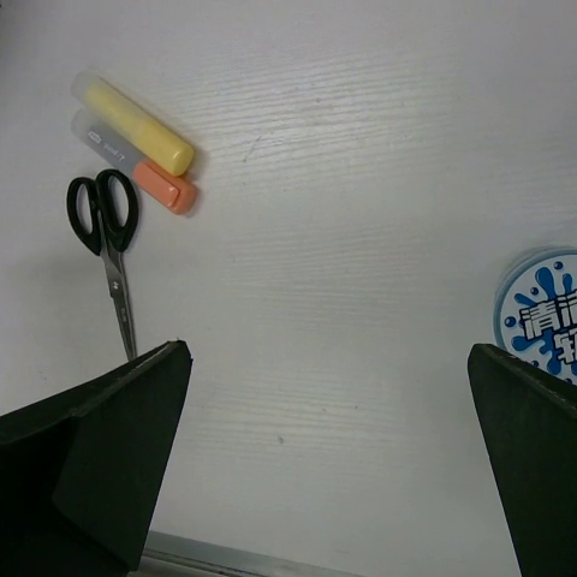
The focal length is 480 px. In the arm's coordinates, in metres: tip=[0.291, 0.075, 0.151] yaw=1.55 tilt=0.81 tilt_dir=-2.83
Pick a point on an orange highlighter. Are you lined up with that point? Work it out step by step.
Orange highlighter: pixel (174, 192)
Spot straight below the gripper: (413, 296)
Offset right in the image ≈ -0.161 m
Offset up in the image ≈ 0.069 m
Image right, in the arm's axes = (cos(yaw), sin(yaw)) = (cos(1.55), sin(1.55)) = (0.021, 1.000)
Image up, in the arm's axes = (-sin(yaw), cos(yaw)) = (-1.000, 0.021)
Move = offset right × image right + offset up × image up = -0.161 × (0.021, 1.000) + 0.069 × (-1.000, 0.021) = (-0.072, -0.160) m
New position = tip + move = (0.291, 0.075) + (-0.072, -0.160) = (0.219, -0.085) m
Length of the move = √((-0.072)² + (-0.160)²) = 0.175 m
Lined up (within 0.02 m)? 0.175 ≥ 0.02, so no
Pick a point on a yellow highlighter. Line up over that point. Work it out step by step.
Yellow highlighter: pixel (118, 111)
Spot straight below the gripper: (413, 296)
Offset right in the image ≈ -0.208 m
Offset up in the image ≈ 0.129 m
Image right, in the arm's axes = (cos(yaw), sin(yaw)) = (cos(1.55), sin(1.55)) = (0.021, 1.000)
Image up, in the arm's axes = (-sin(yaw), cos(yaw)) = (-1.000, 0.021)
Move = offset right × image right + offset up × image up = -0.208 × (0.021, 1.000) + 0.129 × (-1.000, 0.021) = (-0.133, -0.205) m
New position = tip + move = (0.291, 0.075) + (-0.133, -0.205) = (0.158, -0.130) m
Length of the move = √((-0.133)² + (-0.205)²) = 0.244 m
Lined up before moving (within 0.02 m)? 0.244 ≥ 0.02, so no
